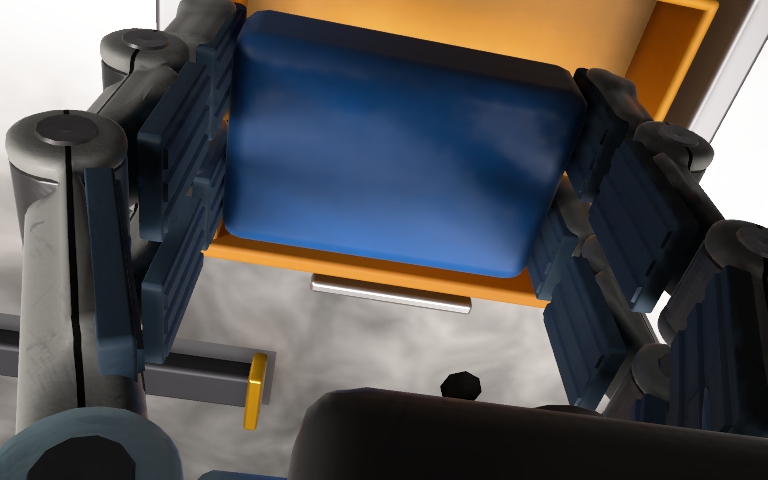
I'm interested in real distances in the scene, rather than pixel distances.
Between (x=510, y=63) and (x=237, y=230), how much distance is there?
0.07 metres

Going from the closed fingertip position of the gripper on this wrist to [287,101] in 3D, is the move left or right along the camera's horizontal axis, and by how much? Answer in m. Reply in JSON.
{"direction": "left", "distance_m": 0.022}

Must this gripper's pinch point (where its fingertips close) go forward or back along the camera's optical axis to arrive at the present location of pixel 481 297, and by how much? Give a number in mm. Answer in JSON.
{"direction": "forward", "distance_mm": 135}

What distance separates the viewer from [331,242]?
15.6cm

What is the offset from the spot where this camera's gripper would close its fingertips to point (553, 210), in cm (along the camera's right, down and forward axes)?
(3.6, 1.0, 0.7)

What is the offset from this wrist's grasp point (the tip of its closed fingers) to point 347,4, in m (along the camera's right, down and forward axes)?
(-0.016, -0.072, 0.105)

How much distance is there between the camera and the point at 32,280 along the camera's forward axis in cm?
7.6

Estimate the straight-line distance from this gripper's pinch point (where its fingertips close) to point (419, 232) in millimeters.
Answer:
17

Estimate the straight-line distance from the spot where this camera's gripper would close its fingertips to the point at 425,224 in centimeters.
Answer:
1.5

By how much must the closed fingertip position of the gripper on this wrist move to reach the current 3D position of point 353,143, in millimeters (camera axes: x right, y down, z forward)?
(-9, -4, -8)

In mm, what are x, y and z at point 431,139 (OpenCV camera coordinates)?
(10, -21, 140)

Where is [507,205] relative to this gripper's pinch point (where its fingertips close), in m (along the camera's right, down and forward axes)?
(0.025, 0.009, 0.001)

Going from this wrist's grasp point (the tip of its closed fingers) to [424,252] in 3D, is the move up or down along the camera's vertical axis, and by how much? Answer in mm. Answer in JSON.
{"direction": "down", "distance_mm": 19}

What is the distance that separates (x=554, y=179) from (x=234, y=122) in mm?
69

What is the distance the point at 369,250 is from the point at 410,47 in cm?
4.7

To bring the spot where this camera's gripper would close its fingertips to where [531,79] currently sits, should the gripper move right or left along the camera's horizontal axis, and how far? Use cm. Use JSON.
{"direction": "right", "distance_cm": 2.8}

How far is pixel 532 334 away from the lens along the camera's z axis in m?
0.37

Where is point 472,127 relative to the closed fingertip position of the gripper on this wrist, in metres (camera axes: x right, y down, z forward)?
(0.016, -0.007, -0.010)

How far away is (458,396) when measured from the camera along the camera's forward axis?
0.04 m

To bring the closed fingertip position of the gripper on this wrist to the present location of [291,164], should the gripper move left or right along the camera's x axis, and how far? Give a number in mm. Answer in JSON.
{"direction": "left", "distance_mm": 22}
